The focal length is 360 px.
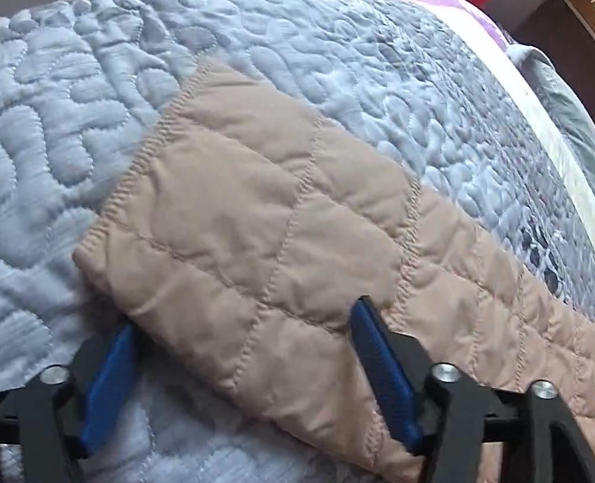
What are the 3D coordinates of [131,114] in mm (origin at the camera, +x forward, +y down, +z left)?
(118, -46, 61)

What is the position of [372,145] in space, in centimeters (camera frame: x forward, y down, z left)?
(18.1, -4.9, -3.9)

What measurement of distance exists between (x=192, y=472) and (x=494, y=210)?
213 millimetres

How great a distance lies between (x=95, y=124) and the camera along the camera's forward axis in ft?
0.363

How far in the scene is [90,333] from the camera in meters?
0.095

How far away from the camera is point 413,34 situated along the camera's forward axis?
0.869 ft

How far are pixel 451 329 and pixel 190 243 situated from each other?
0.389 feet

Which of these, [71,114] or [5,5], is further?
[5,5]

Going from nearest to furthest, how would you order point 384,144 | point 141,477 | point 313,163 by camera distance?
point 141,477, point 313,163, point 384,144

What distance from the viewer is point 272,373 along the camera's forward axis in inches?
4.20

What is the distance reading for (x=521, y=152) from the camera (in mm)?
274

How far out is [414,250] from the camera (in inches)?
6.10

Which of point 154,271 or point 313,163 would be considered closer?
point 154,271

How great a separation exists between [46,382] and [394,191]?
0.150 m

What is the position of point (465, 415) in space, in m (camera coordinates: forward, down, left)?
(0.065, 0.037, -0.037)

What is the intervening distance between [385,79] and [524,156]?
0.545ft

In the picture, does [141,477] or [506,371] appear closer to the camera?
[141,477]

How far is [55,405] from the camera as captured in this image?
0.196 ft

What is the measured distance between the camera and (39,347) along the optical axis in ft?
0.280

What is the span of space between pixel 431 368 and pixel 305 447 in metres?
0.064

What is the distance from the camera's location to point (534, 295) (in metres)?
0.203

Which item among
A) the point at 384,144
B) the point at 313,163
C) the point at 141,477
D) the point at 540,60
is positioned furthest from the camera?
the point at 540,60

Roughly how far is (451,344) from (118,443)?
0.136m
